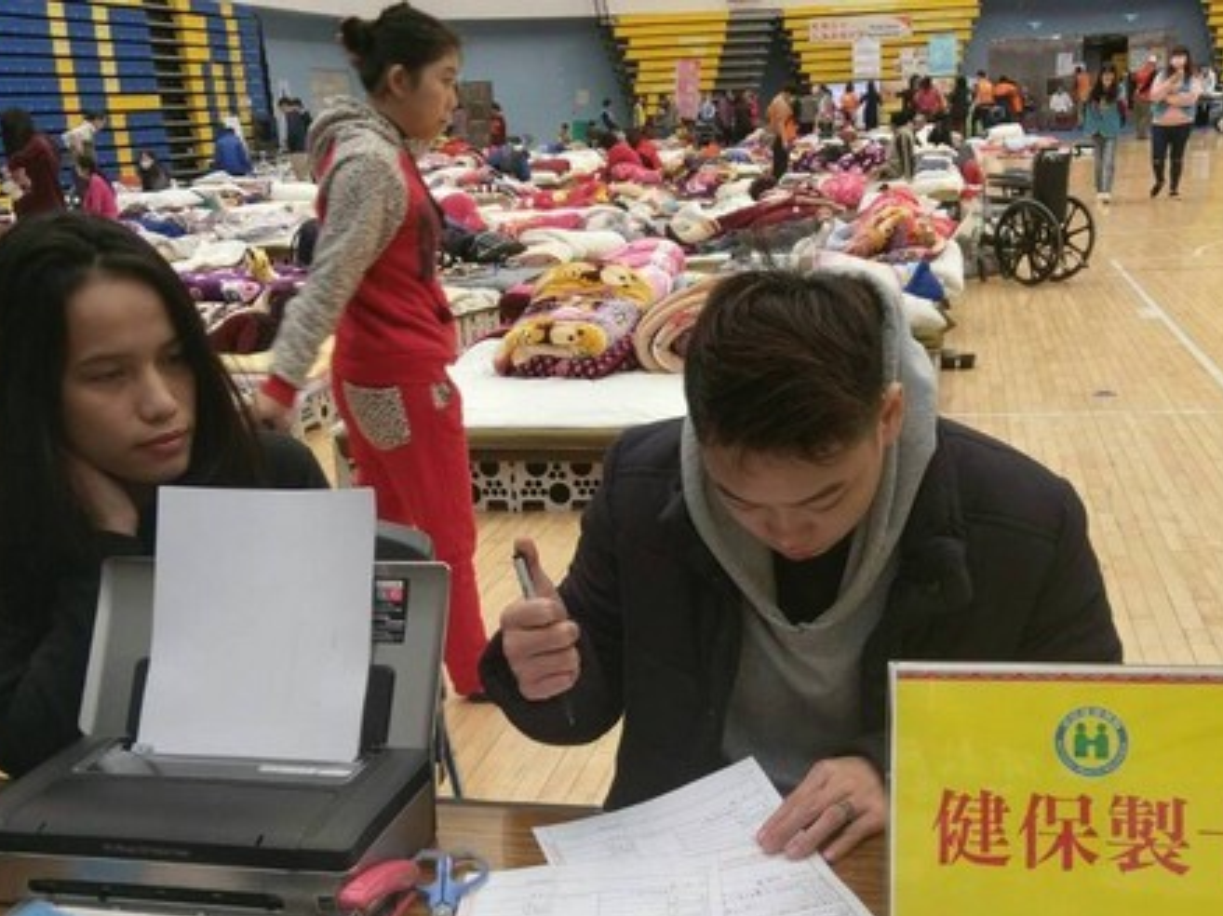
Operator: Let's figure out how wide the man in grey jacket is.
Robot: About 0.45 m
